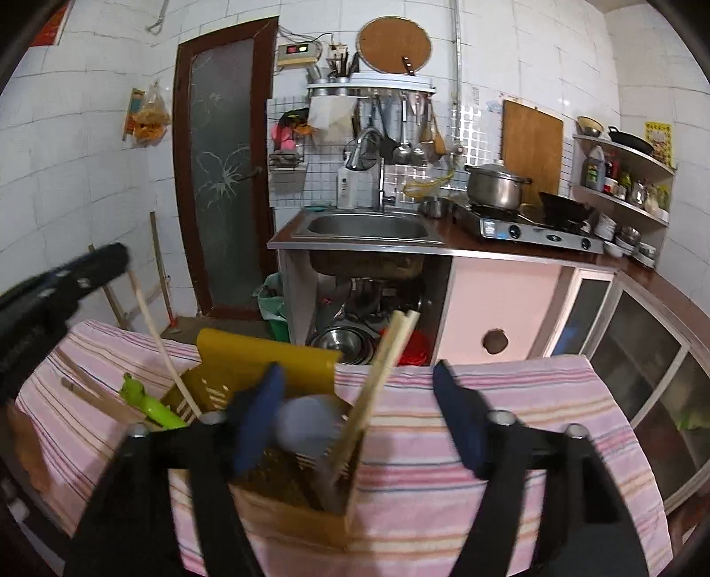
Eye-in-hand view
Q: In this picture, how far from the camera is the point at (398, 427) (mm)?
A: 269 mm
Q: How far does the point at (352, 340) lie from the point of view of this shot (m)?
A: 1.230 m
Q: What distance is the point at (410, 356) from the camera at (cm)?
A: 114.6 cm
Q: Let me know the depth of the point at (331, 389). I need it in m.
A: 0.159 m
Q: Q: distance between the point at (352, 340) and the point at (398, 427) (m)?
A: 0.966 m
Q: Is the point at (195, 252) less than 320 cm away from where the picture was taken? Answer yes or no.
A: yes
